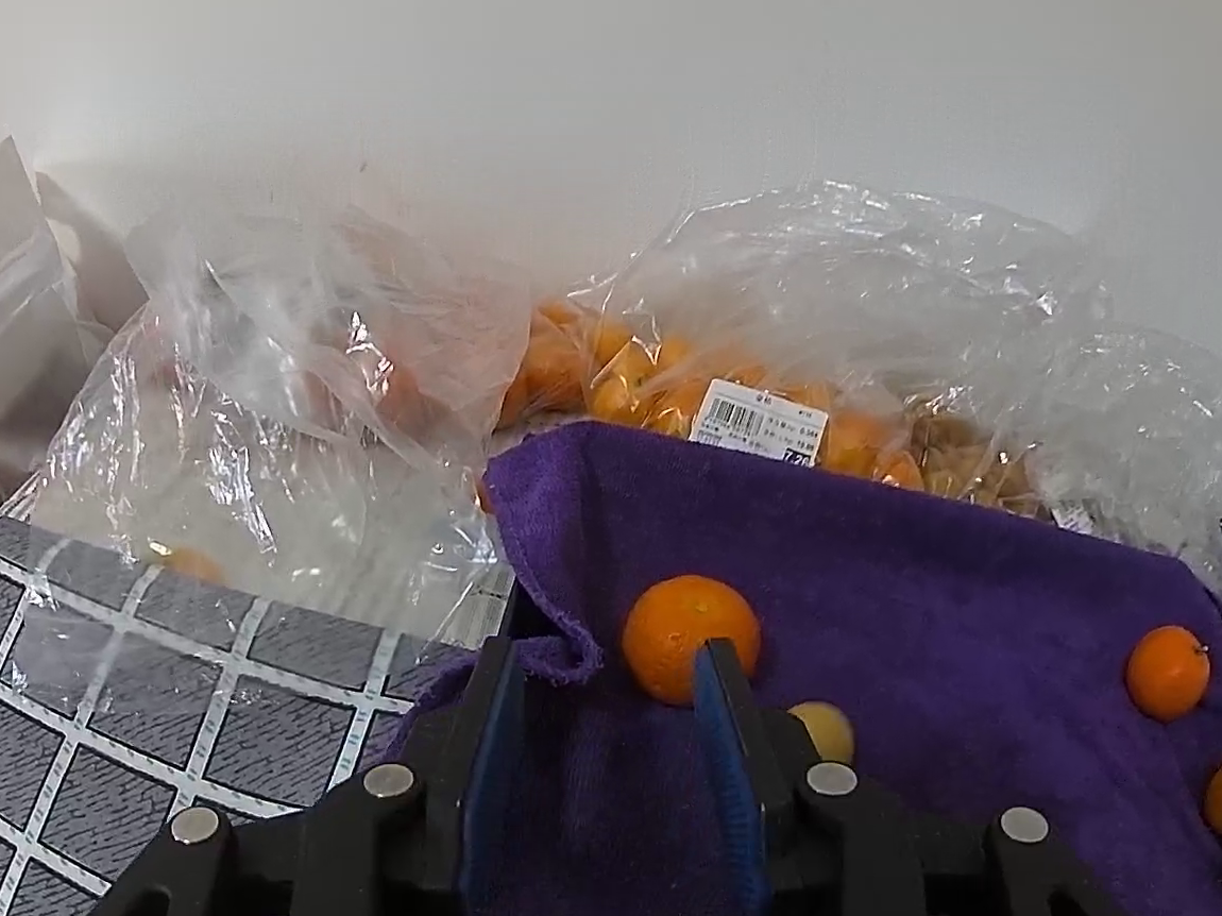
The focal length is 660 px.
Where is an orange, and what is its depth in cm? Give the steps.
Position in the image: (674, 617)
Edges: (628, 663), (751, 609)
Span in pixels = √((751 − 628)² + (663 − 609)²) = 134 px
Real span ≈ 3.9 cm
Distance = focal length × real span / span in pixels = 660 × 3.9 / 134 = 19.2 cm
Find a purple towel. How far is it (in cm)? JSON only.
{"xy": [969, 637], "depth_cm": 22.8}
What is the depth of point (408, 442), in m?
0.219
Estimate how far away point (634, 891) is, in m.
0.136
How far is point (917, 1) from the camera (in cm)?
26.1
